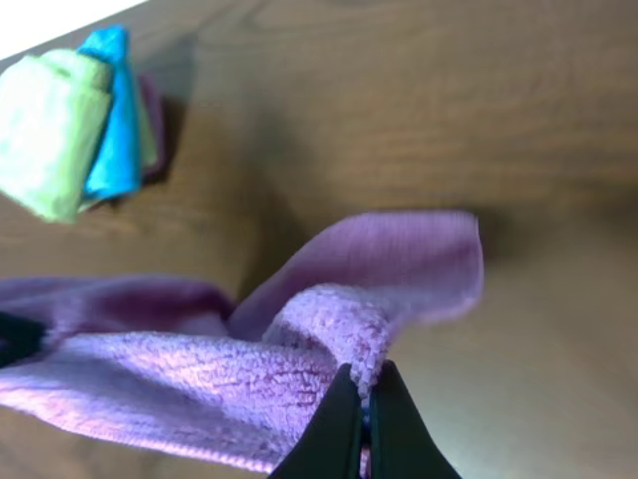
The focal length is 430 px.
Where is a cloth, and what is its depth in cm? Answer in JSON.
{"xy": [27, 148], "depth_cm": 42.9}
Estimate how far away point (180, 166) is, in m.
0.463
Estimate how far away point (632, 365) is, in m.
0.247
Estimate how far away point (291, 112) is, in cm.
41.9
